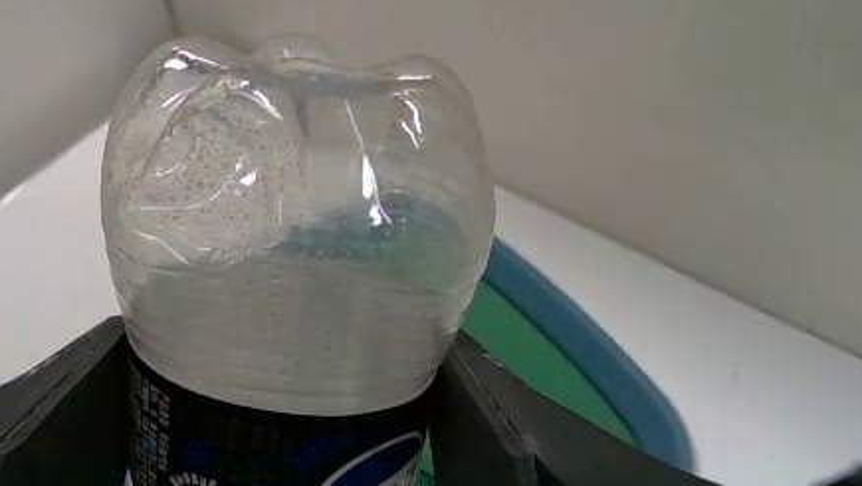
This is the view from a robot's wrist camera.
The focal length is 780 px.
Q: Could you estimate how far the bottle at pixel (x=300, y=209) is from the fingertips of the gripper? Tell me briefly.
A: The bottle at pixel (x=300, y=209) lies roughly 4.1 centimeters from the fingertips.
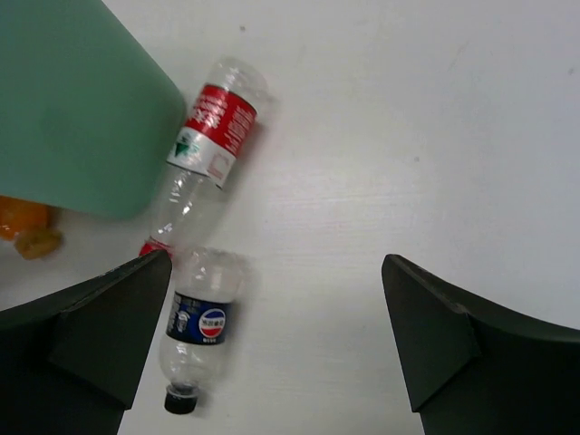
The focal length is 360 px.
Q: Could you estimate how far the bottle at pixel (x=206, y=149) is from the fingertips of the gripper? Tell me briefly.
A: The bottle at pixel (x=206, y=149) lies roughly 23.0 centimeters from the fingertips.
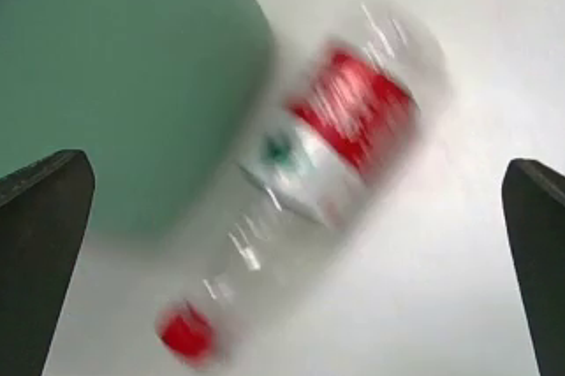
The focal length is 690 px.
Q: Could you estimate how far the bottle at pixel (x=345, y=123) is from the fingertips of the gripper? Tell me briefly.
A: The bottle at pixel (x=345, y=123) lies roughly 22.8 centimeters from the fingertips.
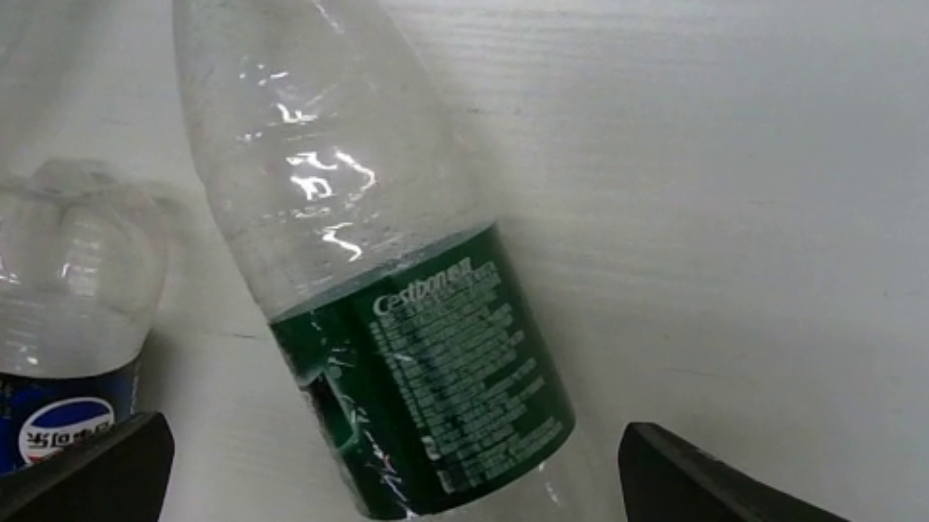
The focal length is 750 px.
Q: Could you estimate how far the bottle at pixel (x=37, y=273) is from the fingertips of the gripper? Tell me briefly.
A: The bottle at pixel (x=37, y=273) lies roughly 10.7 centimeters from the fingertips.
